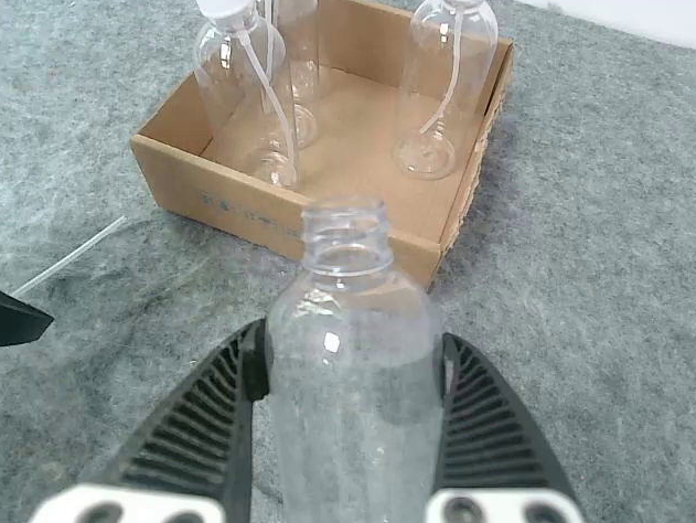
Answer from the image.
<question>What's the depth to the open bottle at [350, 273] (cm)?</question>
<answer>Its depth is about 12.8 centimetres.</answer>
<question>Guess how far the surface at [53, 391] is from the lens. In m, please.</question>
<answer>0.226 metres from the camera.</answer>
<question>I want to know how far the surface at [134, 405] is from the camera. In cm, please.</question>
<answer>About 22.3 centimetres.</answer>
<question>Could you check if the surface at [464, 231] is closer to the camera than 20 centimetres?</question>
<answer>No</answer>
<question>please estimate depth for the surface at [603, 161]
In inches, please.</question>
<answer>It's 12.1 inches away.</answer>
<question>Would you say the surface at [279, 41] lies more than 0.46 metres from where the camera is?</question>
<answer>No</answer>
